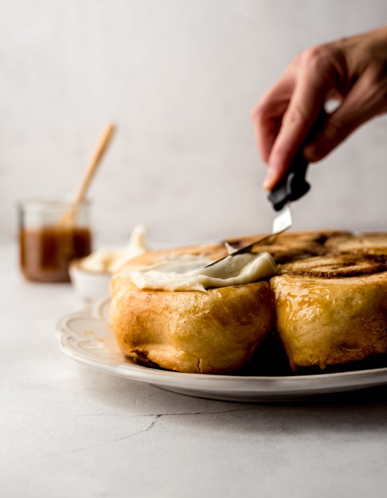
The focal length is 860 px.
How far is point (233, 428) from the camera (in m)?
0.46
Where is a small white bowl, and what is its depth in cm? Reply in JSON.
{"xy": [89, 281], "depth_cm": 71.9}
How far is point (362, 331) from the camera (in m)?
0.47
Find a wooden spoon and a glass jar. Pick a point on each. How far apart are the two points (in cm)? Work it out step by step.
Wooden spoon: pixel (87, 177), depth: about 81.0 cm
Glass jar: pixel (52, 237), depth: about 81.0 cm
Difference in the image plane: about 6.6 cm
Depth difference = 81.0 - 81.0 = 0.0 cm
Distance = sqrt(difference in the image plane^2 + depth difference^2) = sqrt(6.6^2 + 0.0^2) = 6.6 cm
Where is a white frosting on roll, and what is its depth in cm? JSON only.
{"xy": [201, 275], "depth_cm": 48.8}
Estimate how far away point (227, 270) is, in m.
0.51
